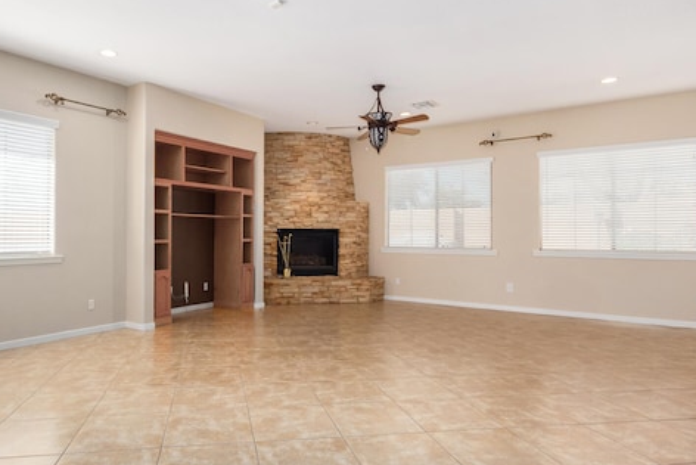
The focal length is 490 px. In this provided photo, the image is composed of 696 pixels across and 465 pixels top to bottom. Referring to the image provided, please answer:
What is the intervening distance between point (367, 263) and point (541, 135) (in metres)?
3.50

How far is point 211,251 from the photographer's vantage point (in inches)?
299

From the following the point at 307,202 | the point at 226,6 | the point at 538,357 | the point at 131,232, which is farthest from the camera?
the point at 307,202

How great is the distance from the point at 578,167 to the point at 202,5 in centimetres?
557

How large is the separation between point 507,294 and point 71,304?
19.7ft

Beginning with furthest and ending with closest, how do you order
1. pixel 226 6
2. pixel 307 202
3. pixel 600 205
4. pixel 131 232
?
pixel 307 202, pixel 600 205, pixel 131 232, pixel 226 6

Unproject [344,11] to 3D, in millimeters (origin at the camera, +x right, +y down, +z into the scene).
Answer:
(-40, -1764, 3923)

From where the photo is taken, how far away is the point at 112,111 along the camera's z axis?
5.53 m

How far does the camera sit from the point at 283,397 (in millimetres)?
3406

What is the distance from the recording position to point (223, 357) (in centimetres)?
446

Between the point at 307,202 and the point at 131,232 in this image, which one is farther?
the point at 307,202

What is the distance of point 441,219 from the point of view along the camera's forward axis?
823 cm

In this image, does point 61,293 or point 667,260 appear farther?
point 667,260

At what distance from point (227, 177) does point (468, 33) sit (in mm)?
3834

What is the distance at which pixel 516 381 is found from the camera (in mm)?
3952

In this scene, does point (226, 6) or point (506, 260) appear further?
point (506, 260)

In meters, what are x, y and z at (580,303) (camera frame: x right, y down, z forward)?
(3.20, 0.99, 7.08)

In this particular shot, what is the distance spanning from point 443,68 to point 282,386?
372 cm

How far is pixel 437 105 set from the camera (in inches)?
271

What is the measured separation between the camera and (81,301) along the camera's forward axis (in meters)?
5.29

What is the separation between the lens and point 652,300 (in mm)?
6653

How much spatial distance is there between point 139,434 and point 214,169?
472cm

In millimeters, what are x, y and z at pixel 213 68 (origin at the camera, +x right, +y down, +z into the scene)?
(-1472, -1774, 5202)
